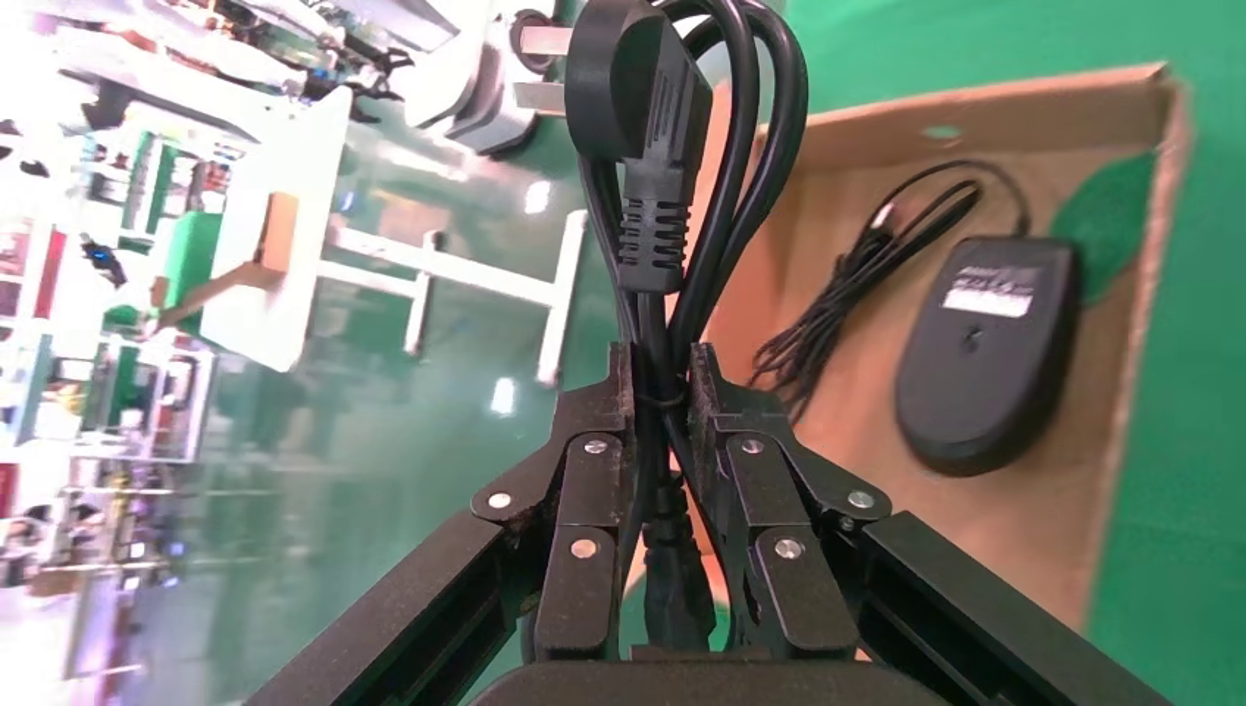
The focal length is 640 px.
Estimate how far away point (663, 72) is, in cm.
13.6
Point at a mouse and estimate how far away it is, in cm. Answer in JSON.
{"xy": [982, 353], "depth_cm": 26.1}
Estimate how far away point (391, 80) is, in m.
2.060
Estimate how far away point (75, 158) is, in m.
3.345
